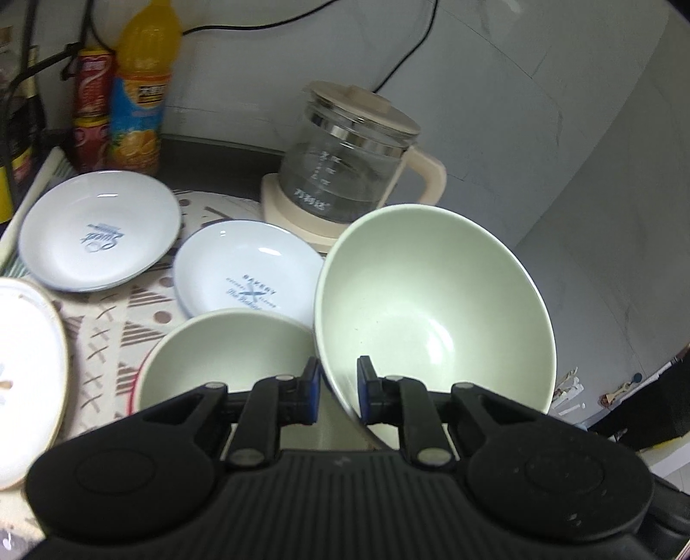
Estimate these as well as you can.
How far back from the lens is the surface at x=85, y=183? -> About 294 mm.
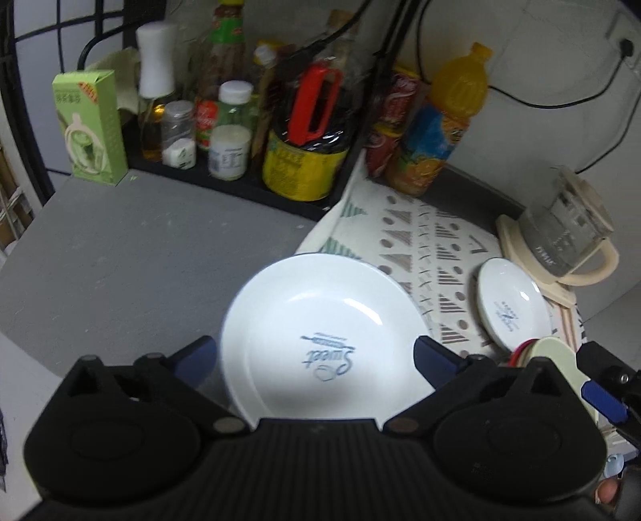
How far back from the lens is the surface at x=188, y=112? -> About 312 mm.
